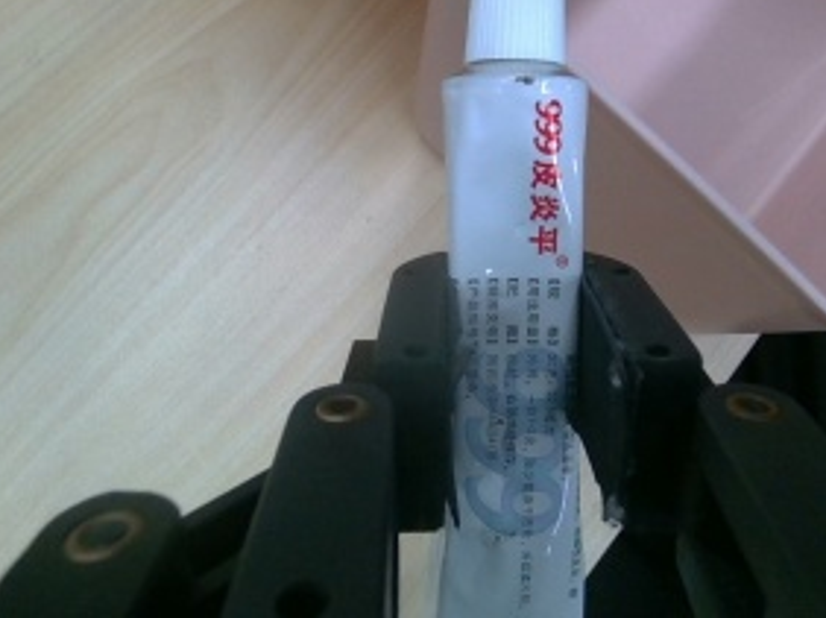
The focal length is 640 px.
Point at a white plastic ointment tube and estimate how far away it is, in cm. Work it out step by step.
Pixel: (514, 209)
Edge pixels: (453, 280), (582, 282)
Size in the image = sqrt((582 - 453)**2 + (282 - 280)**2) = 129 px
True size ~ 1.9 cm
Depth = focal length * true size / size in the image = 640 * 1.9 / 129 = 9.4 cm
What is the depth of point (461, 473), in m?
0.10
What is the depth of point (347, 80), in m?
0.27
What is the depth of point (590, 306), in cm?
9.0
